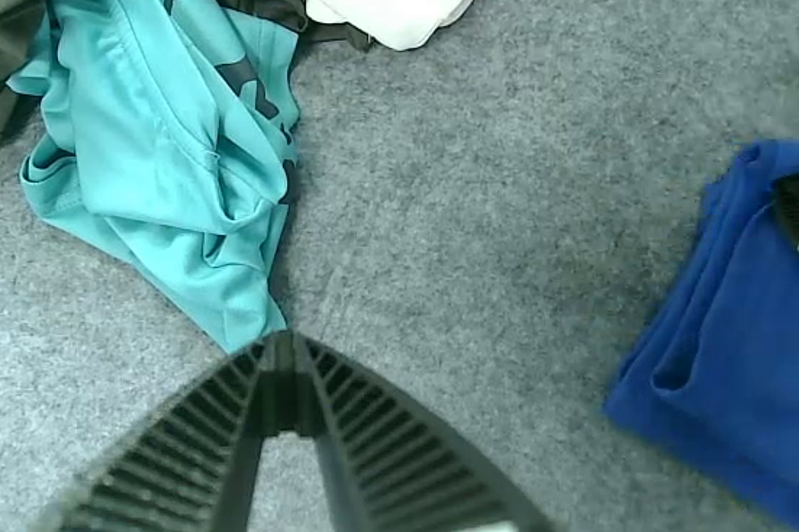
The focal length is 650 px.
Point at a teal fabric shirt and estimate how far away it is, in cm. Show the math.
Location: (166, 151)
Opposite edges: (46, 129), (290, 91)
Span in pixels = √((290 − 46)² + (129 − 91)²) = 247 px
Physical span ≈ 11.4 cm
Depth = focal length × physical span / span in pixels = 650 × 11.4 / 247 = 30.0 cm
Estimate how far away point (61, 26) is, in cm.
28.2
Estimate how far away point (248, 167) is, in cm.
27.8
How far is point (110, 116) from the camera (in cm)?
28.2
